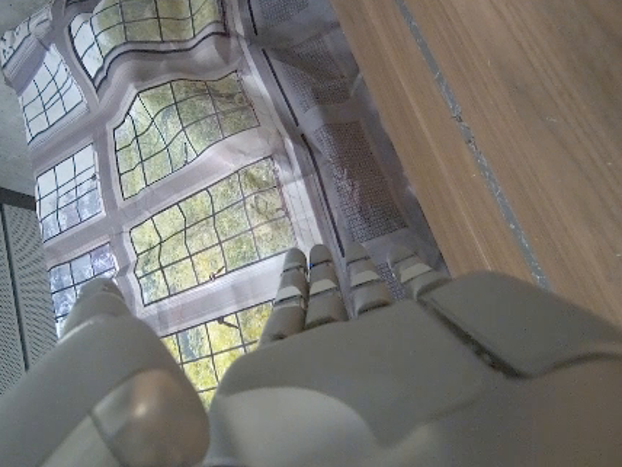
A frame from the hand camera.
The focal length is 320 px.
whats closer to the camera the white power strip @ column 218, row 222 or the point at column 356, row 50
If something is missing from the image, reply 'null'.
null
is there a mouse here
no
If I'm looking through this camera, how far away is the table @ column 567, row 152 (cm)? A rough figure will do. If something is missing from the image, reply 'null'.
22 cm
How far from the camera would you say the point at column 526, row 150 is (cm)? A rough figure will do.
26 cm
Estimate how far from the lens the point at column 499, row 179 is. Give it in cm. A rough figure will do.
31 cm
